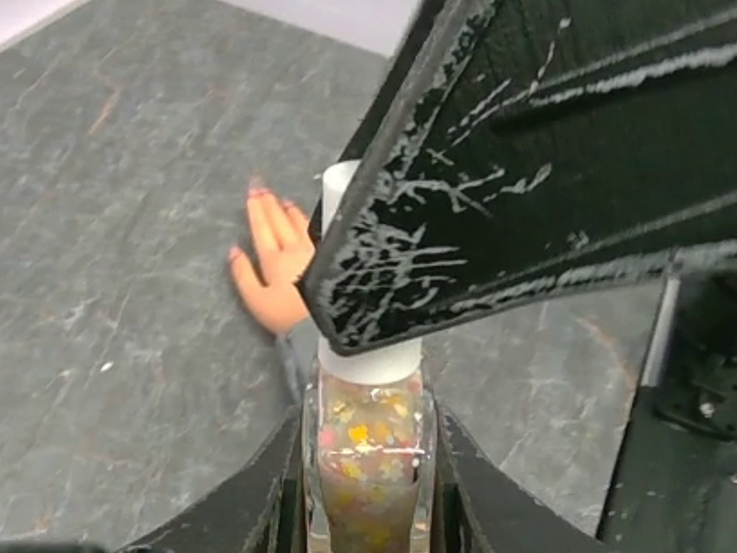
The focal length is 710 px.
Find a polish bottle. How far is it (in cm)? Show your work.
Position in the image: (369, 412)
Edges: (304, 467), (434, 467)
Span in the image = 434 − 304 = 130 px
Actual span ≈ 2.0 cm
Distance = focal length × actual span ÷ span in the image = 710 × 2.0 ÷ 130 = 10.9 cm
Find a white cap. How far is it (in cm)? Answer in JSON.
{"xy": [385, 365], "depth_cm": 11.0}
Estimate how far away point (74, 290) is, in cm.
54.3
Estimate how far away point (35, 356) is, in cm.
50.0
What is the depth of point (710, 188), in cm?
8.7
